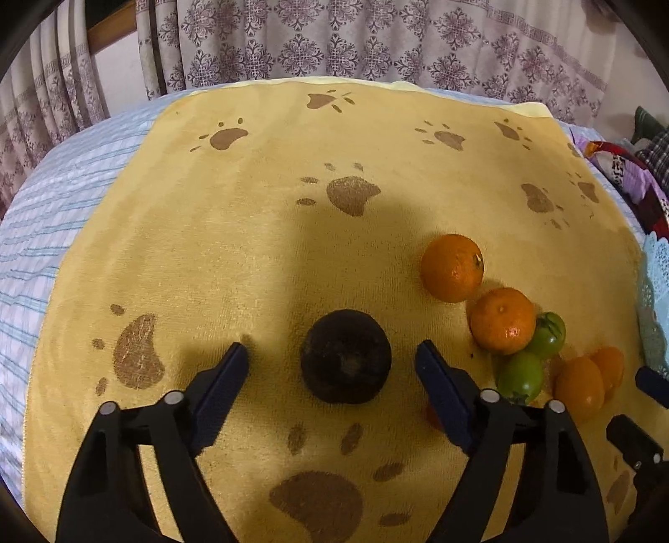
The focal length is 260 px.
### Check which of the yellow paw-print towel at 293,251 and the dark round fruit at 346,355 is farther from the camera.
the yellow paw-print towel

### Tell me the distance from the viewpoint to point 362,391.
9.5 cm

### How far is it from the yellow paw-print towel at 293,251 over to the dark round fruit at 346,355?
7.3 cm

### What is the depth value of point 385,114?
25.0 cm

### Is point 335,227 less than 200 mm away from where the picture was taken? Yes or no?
yes

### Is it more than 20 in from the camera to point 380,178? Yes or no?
no

